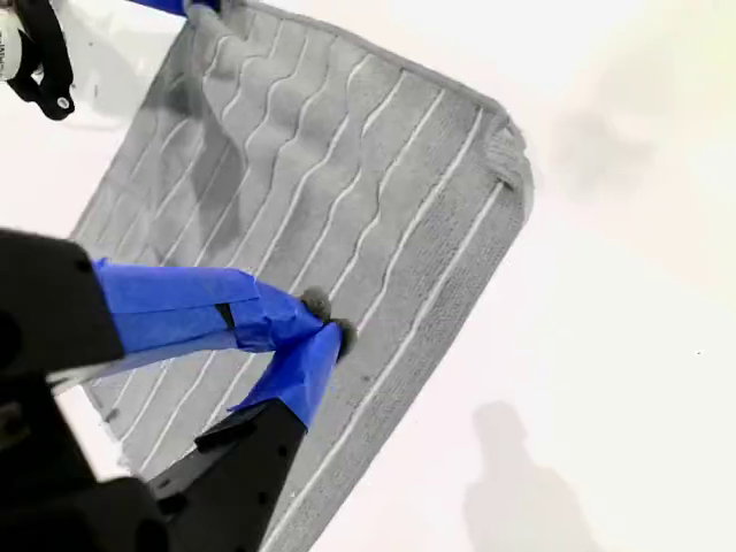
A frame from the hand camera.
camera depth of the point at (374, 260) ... 0.248 m.
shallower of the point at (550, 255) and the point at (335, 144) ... The point at (550, 255).
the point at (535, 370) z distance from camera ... 0.225 m.
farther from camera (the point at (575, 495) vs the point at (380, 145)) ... The point at (380, 145).
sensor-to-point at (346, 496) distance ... 0.266 m.
